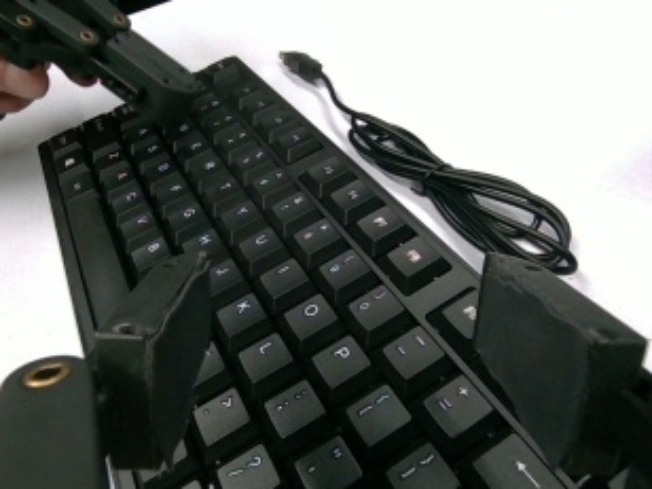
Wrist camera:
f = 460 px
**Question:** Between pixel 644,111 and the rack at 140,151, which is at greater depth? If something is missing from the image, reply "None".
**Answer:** None

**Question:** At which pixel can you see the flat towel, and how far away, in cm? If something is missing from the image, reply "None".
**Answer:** None

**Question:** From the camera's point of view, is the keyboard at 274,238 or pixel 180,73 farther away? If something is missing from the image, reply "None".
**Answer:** pixel 180,73

